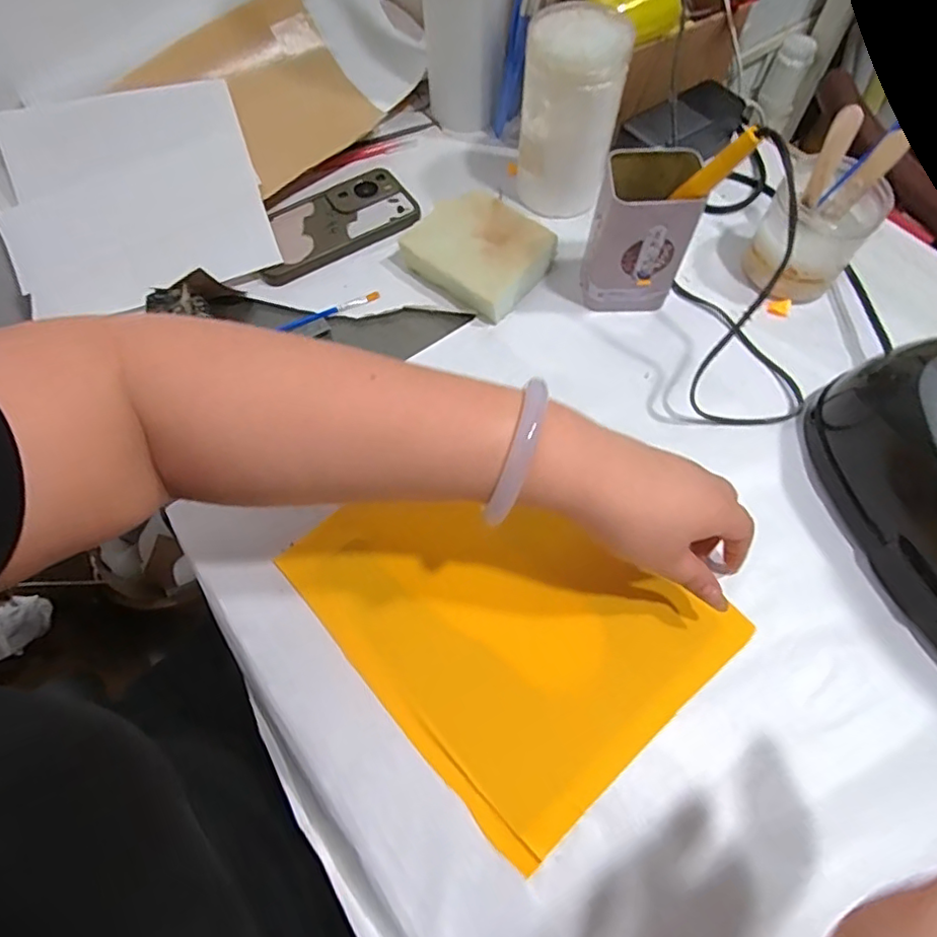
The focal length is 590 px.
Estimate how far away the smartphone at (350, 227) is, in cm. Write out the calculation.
Edges: (260, 274), (417, 202)
True size parallel to the image plane ≈ 16.5 cm
Size in pixels = sqrt((417 - 260)^2 + (274 - 202)^2) = 173 px
Depth = focal length * true size / size in pixels = 590 * 16.5 / 173 = 56.3 cm
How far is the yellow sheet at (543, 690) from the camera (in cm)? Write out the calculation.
Edges: (330, 514), (617, 779)
True size parallel to the image plane ≈ 26.7 cm
Size in pixels = sqrt((617 - 330)^2 + (779 - 514)^2) = 391 px
Depth = focal length * true size / size in pixels = 590 * 26.7 / 391 = 40.3 cm
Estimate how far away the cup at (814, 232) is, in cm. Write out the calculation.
Edges: (814, 162), (750, 284)
True size parallel to the image plane ≈ 11.9 cm
Size in pixels = sqrt((814 - 750)^2 + (284 - 162)^2) = 138 px
Depth = focal length * true size / size in pixels = 590 * 11.9 / 138 = 50.9 cm
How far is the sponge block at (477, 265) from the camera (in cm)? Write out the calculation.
Edges: (426, 215), (533, 288)
True size parallel to the image plane ≈ 11.8 cm
Size in pixels = sqrt((533 - 426)^2 + (288 - 215)^2) = 130 px
Depth = focal length * true size / size in pixels = 590 * 11.8 / 130 = 53.6 cm
